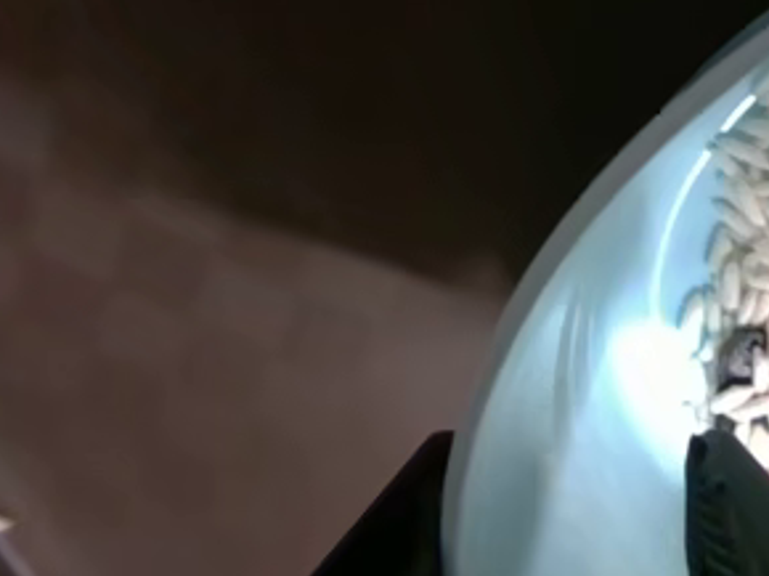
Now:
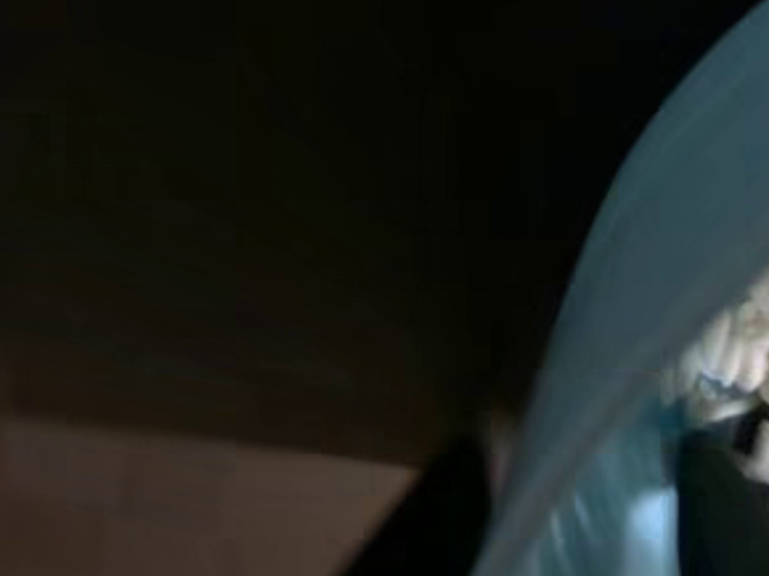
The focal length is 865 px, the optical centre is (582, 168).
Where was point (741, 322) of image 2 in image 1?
[746, 270]
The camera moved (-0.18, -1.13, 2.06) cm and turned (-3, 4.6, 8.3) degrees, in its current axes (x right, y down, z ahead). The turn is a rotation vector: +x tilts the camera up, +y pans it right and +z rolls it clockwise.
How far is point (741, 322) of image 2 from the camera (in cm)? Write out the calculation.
In image 1: (746, 270)
Lens distortion: small
With the camera's turn undone = (746, 270) rotated by (3, -4.6, -8.3) degrees = (684, 204)
Shift in y = 204 − 322 = -118 px
Pixels from centre = 204 − 168 = 36 px
Depth = (focal length × move down − pixels from centre × move ahead) ÷ shift = (865 × (-1.13) − 36 × 2.06) ÷ (-118) = (-977.45 − 74.16) ÷ (-118) = -1051.61 ÷ (-118) = 8.9 cm
